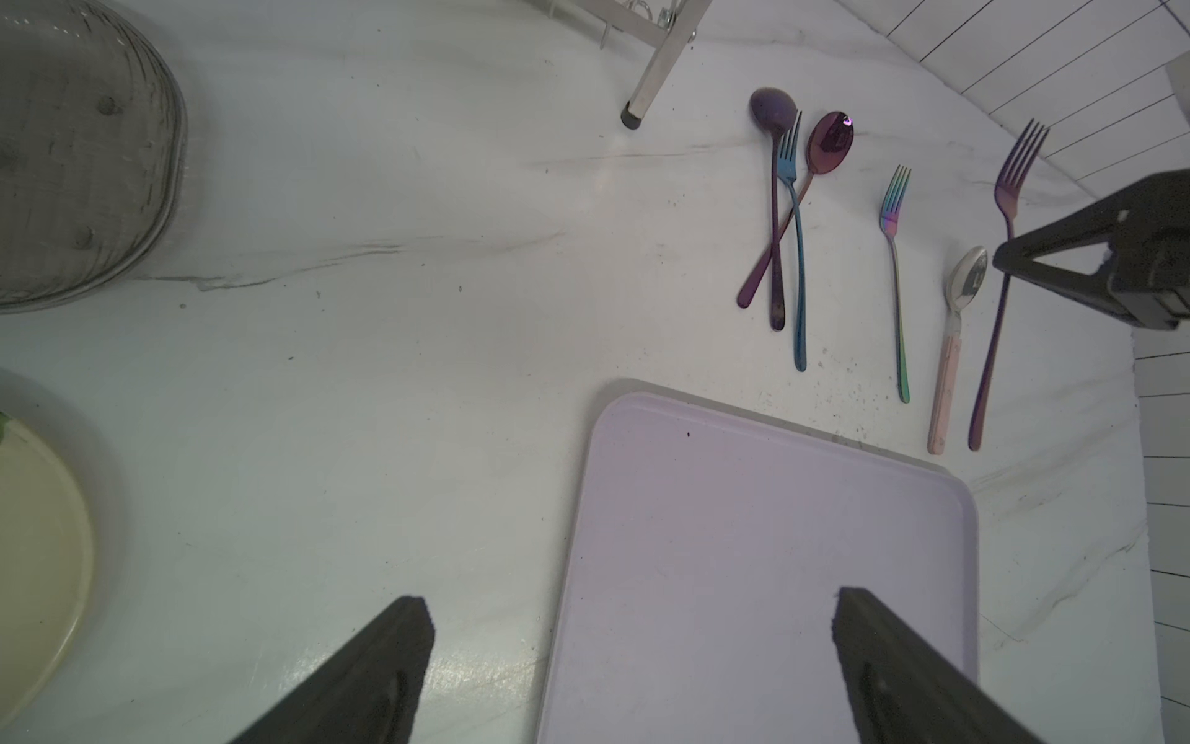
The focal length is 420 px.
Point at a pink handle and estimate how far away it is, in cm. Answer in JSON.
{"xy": [948, 365], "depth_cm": 42.0}
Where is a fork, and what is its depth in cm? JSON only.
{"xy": [1010, 179], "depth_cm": 52.2}
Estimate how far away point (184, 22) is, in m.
0.218
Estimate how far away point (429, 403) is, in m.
0.240
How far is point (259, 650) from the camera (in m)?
0.198
